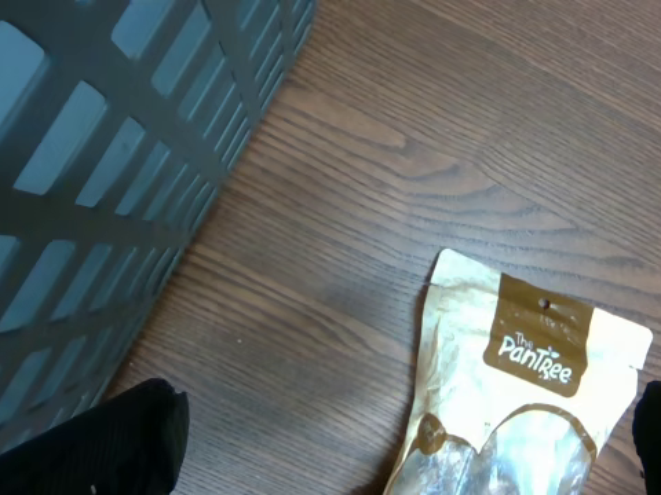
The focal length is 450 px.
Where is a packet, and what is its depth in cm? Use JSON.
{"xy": [533, 358], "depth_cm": 27.7}
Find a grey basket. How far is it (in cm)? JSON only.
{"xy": [113, 90], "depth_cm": 11.2}
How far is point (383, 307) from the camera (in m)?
0.289
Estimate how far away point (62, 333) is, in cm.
16.1
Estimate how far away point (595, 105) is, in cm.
31.7
